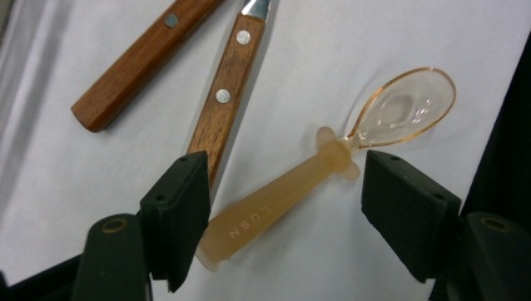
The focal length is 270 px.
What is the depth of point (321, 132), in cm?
12.7
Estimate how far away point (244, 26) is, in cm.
12.0
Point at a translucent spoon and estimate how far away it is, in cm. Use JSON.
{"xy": [412, 102], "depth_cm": 12.9}
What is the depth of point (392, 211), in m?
0.082
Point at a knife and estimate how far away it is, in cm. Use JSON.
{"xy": [226, 92], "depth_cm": 12.0}
